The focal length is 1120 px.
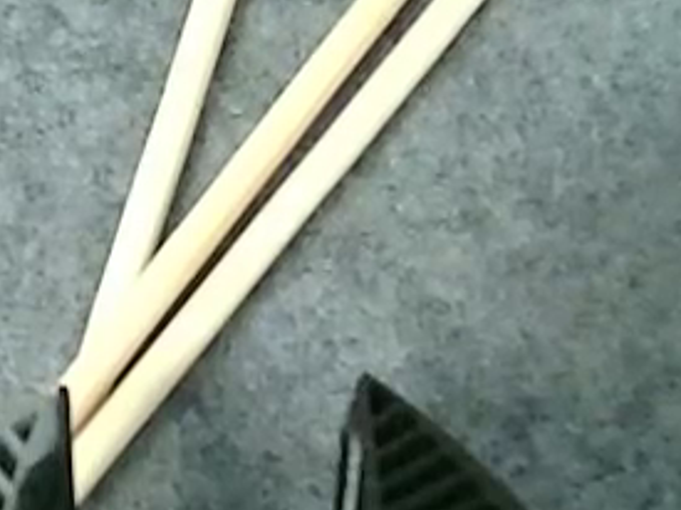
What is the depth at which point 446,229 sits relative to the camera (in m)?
0.16

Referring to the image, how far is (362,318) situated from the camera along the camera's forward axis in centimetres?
15.9

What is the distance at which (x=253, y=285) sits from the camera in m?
0.16

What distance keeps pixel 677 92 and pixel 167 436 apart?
0.09 meters

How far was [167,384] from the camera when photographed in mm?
149

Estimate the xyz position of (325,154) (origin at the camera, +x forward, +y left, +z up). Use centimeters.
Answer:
(15.6, 0.2, 1.4)

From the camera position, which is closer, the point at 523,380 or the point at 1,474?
the point at 1,474

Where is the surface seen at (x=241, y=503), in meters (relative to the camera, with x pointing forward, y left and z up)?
(0.154, 0.014, -0.035)

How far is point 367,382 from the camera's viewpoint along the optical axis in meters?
0.13

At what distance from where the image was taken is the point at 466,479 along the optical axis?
11.1 cm

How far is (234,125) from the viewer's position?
0.527 ft

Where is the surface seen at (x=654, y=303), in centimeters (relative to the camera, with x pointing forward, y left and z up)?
(16.3, -4.3, -0.7)

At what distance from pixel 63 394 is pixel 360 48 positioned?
6.7cm

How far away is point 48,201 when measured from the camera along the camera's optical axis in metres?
0.16

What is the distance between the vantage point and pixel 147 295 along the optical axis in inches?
5.92

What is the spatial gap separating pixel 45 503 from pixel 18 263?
0.05m

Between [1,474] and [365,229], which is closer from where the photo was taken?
[1,474]

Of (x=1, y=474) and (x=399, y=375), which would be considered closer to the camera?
(x=1, y=474)

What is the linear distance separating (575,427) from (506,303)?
2.0 cm

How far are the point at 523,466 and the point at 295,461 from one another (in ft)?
0.10

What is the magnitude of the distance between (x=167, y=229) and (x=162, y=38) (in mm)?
28
